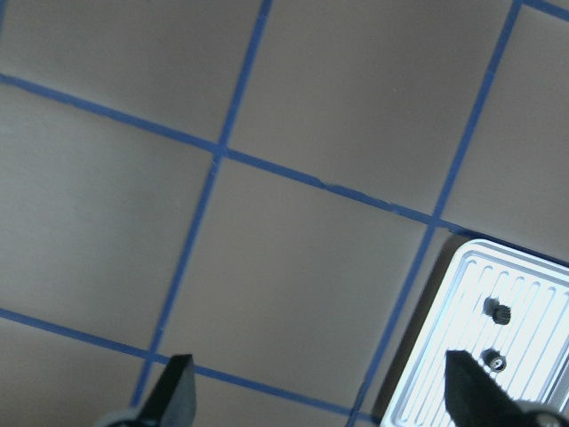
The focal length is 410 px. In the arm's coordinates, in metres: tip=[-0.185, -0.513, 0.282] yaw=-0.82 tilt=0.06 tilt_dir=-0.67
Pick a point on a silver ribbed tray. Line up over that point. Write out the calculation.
Silver ribbed tray: at (528, 284)
Spot straight below the gripper: (282, 241)
Gap right in the image ≈ 0.273 m
Gap up in the image ≈ -0.058 m
Image right, in the arm's axes = (cos(yaw), sin(yaw)) = (cos(-0.82), sin(-0.82)) = (0.682, -0.731)
Image up, in the arm's axes = (-sin(yaw), cos(yaw)) = (0.731, 0.682)
Move = gap right × image right + gap up × image up = 0.273 × (0.682, -0.731) + (-0.058) × (0.731, 0.682) = (0.144, -0.239) m
Target = tip + move = (-0.185, -0.513) + (0.144, -0.239) = (-0.041, -0.752) m
Length of the move = √(0.144² + (-0.239)²) = 0.279 m
Lined up before the move (within 0.02 m)? 0.279 ≥ 0.02, so no
